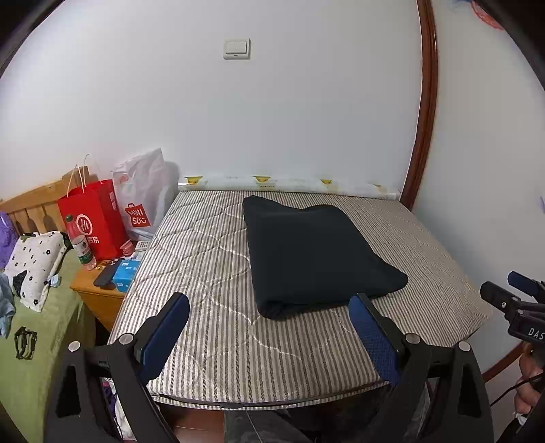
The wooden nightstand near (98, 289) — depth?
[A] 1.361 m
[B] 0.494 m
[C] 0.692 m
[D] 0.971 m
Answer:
B
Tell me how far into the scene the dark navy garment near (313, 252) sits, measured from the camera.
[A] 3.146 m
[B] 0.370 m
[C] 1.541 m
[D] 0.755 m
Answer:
B
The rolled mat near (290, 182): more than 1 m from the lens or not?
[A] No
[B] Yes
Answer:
A
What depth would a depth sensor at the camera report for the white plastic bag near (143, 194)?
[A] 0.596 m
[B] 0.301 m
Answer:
A
